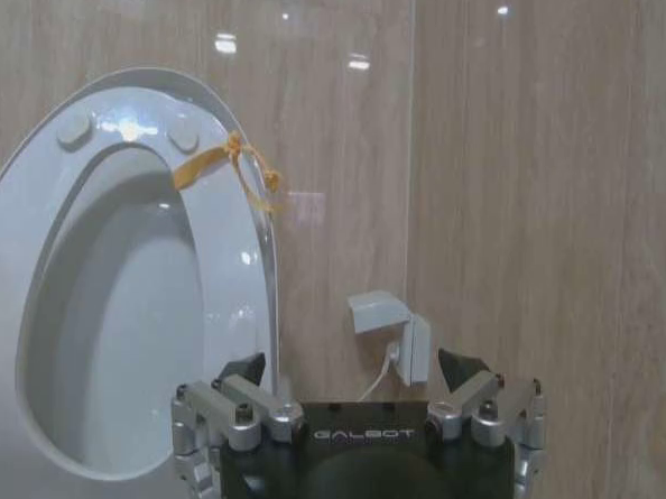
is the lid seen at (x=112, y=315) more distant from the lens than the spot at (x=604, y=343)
Yes

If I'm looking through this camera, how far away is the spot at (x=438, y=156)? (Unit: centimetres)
68.2 cm

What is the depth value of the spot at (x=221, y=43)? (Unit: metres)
0.788 m

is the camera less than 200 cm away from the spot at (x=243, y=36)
Yes

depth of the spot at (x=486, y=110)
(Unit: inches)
20.7 in

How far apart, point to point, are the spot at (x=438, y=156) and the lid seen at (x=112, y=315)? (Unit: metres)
0.577 m

